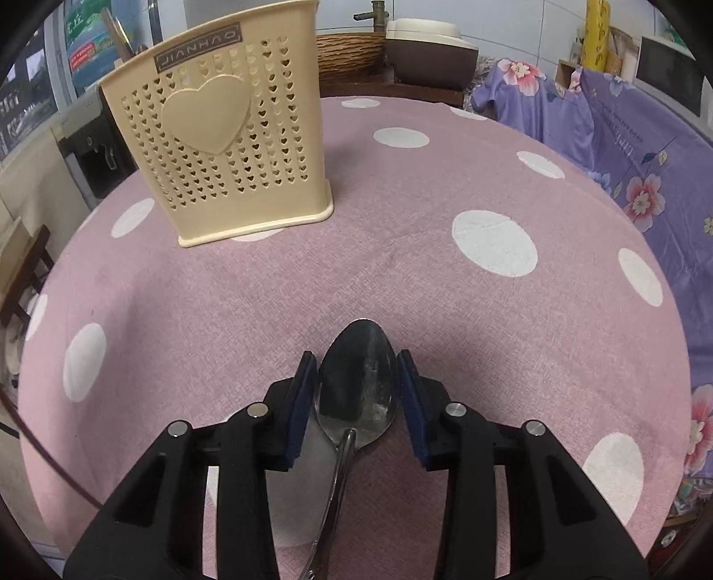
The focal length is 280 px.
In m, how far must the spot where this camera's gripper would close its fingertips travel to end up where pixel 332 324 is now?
0.028

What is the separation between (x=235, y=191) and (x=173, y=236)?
0.093 m

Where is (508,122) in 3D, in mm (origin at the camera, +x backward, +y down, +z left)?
(-504, -407, -376)

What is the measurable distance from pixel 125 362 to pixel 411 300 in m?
0.193

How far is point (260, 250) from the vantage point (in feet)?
0.604

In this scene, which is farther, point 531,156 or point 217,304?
point 531,156

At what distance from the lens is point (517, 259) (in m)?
0.170

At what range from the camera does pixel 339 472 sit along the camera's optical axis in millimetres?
97

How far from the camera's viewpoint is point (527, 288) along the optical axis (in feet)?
0.508

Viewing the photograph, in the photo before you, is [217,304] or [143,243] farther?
[143,243]

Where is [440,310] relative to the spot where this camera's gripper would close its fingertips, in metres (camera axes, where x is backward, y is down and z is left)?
(-0.020, -0.024, -0.047)

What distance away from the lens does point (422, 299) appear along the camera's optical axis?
0.506 feet

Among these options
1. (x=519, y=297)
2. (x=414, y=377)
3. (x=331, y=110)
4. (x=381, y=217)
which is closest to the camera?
(x=414, y=377)

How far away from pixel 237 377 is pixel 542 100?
31.29 inches

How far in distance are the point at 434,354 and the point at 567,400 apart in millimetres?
86

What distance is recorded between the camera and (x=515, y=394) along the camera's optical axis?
116 millimetres

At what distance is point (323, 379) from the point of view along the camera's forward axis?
11.3cm

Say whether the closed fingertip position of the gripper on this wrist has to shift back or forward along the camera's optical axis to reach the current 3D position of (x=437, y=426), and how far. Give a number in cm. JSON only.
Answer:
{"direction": "back", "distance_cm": 5.6}

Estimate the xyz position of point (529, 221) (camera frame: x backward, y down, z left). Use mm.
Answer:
(-196, -57, -149)

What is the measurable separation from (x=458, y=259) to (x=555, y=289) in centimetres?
7.6

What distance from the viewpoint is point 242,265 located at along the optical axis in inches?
6.98

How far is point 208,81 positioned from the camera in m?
0.102

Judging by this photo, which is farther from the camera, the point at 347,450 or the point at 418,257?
the point at 418,257

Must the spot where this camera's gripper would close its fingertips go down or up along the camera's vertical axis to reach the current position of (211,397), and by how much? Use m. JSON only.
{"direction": "down", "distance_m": 0.021}

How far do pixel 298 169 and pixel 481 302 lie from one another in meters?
0.142

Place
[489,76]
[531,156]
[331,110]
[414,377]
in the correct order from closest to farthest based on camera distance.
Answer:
[414,377] < [531,156] < [331,110] < [489,76]

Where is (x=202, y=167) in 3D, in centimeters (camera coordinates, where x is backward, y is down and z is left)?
(-14.7, -8.0, 10.1)
